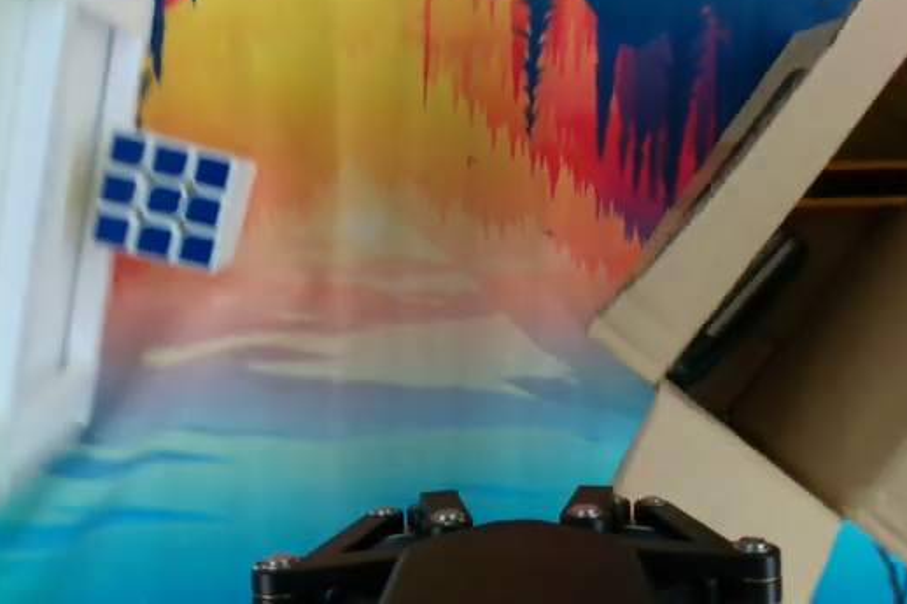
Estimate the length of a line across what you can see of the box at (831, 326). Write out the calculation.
Actual size ≈ 21.7 cm
Edges: (831, 25), (831, 547)
Size in pixels = 547 - 25 = 522 px
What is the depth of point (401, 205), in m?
0.433
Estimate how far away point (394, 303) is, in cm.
44.1
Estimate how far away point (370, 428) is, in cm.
45.0
